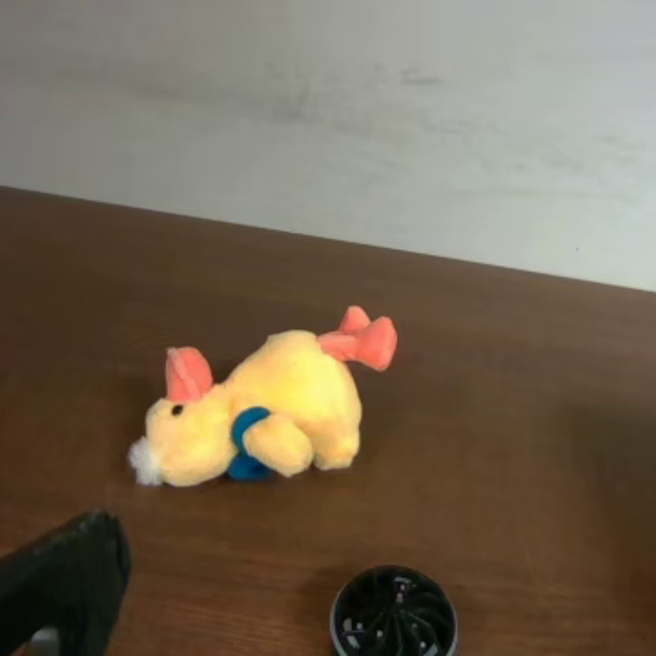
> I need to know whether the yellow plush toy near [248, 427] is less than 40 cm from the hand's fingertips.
yes
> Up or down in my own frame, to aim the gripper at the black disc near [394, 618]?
In the gripper's own frame, the vertical direction toward the black disc near [394, 618] is down.
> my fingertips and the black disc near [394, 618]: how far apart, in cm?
I estimate 16.3 cm.
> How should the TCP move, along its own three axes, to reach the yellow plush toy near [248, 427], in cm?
Go 8.2 cm left, 10.5 cm down and 17.7 cm forward.
